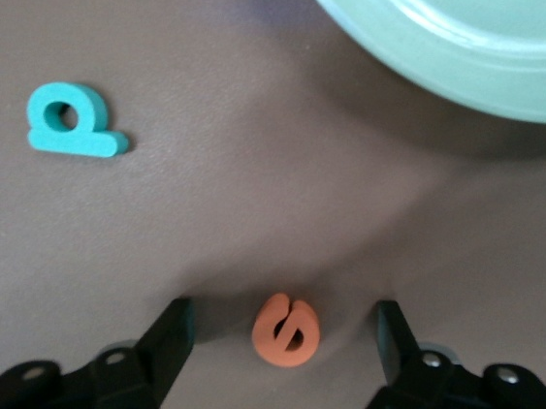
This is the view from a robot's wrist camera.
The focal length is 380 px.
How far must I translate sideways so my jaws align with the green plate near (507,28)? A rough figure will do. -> 8 cm right
